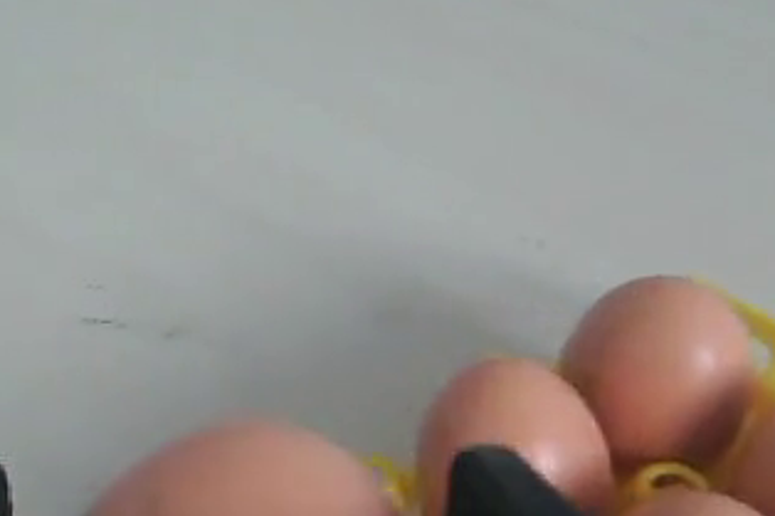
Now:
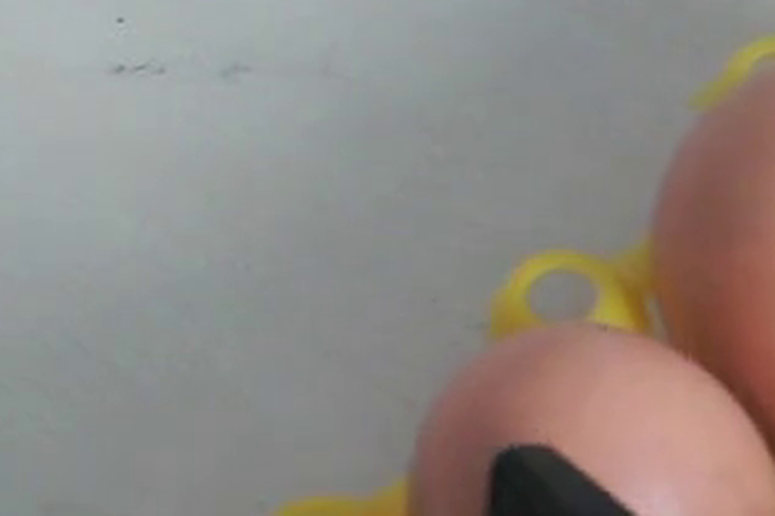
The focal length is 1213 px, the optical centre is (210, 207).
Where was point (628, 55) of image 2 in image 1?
[426, 358]
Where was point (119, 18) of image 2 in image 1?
[93, 285]
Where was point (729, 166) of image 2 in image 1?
[440, 400]
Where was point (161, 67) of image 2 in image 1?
[119, 322]
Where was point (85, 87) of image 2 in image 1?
[63, 328]
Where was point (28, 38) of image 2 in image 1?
[26, 289]
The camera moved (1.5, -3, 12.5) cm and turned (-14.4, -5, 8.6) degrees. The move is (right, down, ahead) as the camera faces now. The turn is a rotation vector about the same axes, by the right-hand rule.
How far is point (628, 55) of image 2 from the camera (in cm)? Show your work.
In image 1: (426, 358)
Lens distortion: small
With the camera's turn undone = (426, 358) rotated by (14.4, 5, -8.6) degrees = (536, 9)
Disparity in x = 536 - 628 = -92 px
Pixels from centre = 536 - 210 = 326 px
Depth = (focal length * move right - pixels from centre * move ahead) / disparity = (1213 * 1.5 - 326 * 12.5) / (-92) = (1819.5 - 4075) / (-92) = -2255.5 / (-92) = 24.5 cm
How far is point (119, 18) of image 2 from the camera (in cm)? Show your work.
In image 1: (93, 285)
Lens distortion: small
With the camera's turn undone = (93, 285) rotated by (14.4, 5, -8.6) degrees = (188, -12)
Disparity in x = 188 - 119 = 69 px
Pixels from centre = 188 - 210 = -22 px
Depth = (focal length * move right - pixels from centre * move ahead) / disparity = (1213 * 1.5 - (-22) * 12.5) / 69 = (1819.5 - (-275)) / 69 = 2094.5 / 69 = 30.4 cm
